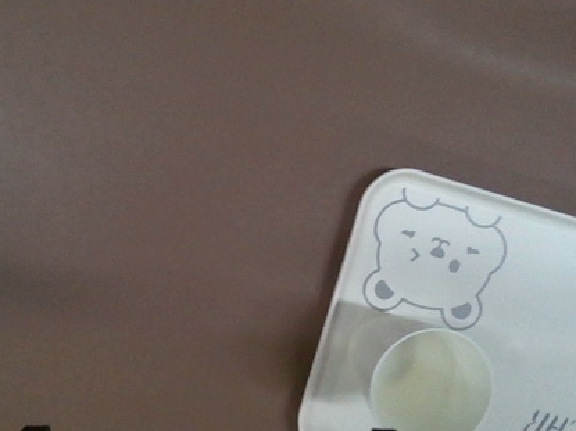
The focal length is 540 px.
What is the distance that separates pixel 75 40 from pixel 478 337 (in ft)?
1.17

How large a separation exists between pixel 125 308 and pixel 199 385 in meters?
0.08

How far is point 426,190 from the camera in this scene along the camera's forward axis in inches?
15.63

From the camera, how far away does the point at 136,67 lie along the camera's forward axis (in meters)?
0.36

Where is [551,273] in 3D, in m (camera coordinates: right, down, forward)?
(0.197, 0.044, 0.417)

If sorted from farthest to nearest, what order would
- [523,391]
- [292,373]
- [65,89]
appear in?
[523,391] → [292,373] → [65,89]

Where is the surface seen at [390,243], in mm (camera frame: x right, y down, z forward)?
(73, 20, 395)

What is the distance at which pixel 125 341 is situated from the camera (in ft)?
1.21

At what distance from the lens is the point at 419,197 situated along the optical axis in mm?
396

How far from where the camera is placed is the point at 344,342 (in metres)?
0.39

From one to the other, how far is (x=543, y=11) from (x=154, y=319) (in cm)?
35.6

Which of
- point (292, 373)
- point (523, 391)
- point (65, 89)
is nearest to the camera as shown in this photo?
point (65, 89)

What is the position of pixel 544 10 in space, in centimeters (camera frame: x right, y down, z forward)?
(18.3, -14.7, 41.1)

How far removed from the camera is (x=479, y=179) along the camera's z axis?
0.41 m

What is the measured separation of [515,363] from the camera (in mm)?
416

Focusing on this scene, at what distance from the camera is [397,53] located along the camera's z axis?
395mm

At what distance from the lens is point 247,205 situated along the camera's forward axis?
0.38 m

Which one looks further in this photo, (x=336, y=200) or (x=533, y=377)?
(x=533, y=377)

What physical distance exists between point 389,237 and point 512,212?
0.10 metres

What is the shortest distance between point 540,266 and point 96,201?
0.33 metres

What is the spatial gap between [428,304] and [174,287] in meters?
0.19

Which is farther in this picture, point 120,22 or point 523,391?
point 523,391

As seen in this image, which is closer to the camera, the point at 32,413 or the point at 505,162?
the point at 32,413
